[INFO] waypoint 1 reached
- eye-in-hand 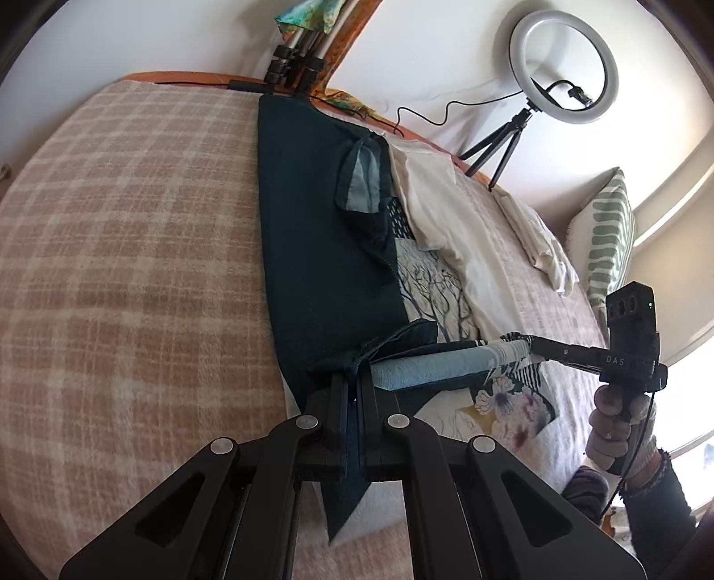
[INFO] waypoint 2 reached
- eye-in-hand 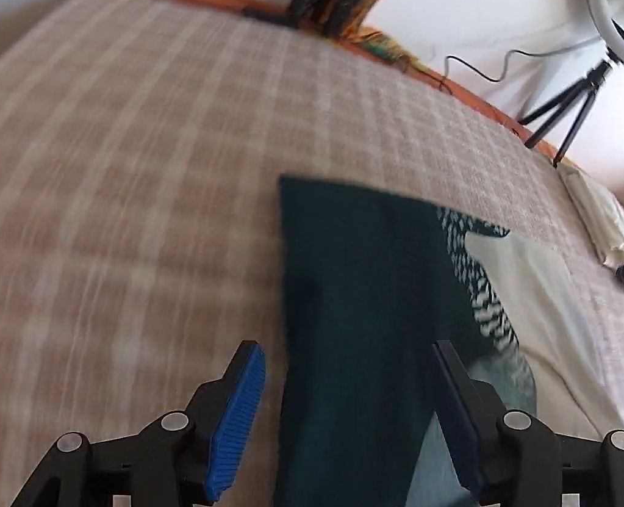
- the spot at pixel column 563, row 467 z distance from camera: 2 inches
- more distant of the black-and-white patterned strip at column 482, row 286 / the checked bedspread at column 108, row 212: the black-and-white patterned strip
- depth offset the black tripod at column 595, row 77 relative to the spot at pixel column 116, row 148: 8 inches
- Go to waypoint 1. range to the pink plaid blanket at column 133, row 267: 5 inches
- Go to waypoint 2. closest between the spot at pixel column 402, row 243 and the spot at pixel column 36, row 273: the spot at pixel column 36, row 273
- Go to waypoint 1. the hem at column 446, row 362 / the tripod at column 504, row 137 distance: 19 inches
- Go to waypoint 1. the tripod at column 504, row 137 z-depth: 16 inches
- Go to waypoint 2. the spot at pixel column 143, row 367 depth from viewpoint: 6 inches
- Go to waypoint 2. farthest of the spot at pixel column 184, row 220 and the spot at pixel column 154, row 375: the spot at pixel column 184, row 220
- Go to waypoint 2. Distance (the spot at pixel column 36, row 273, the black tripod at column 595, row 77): 27 inches
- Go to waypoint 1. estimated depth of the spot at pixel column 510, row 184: 25 inches
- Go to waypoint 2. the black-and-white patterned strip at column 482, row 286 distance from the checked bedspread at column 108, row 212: 9 inches
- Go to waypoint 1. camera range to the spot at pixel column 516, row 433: 7 inches
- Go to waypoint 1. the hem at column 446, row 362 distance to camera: 6 inches
